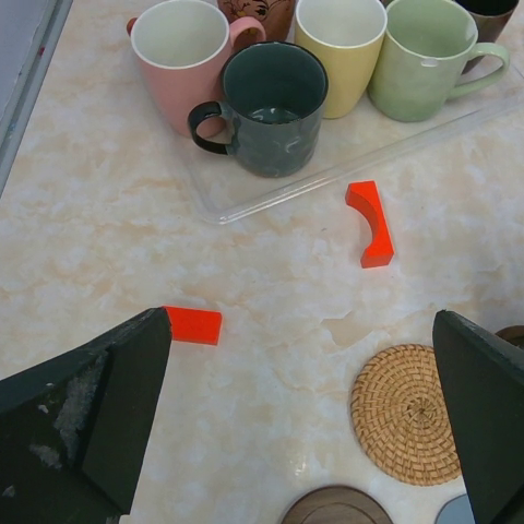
Query: To grab the paler wooden coaster at column 401, row 423, do I steer left or right? Tell me briefly.
Result: Hmm, right.
Query: how far left-right is the small red block at column 195, row 322 relative to the hand
Answer in centimetres. Tell me briefly.
Result: 8.3 cm left, approximately.
Query: The small red block at column 195, row 322: still ahead of the fingertips after they advance 21 cm in the direction they face? (yes/no)
Result: no
Query: What's the forward offset of the paler wooden coaster at column 401, row 423 from the fingertips along the tool axis? Answer in centimetres. Tell me briefly.
Result: About 5.9 cm, forward only.
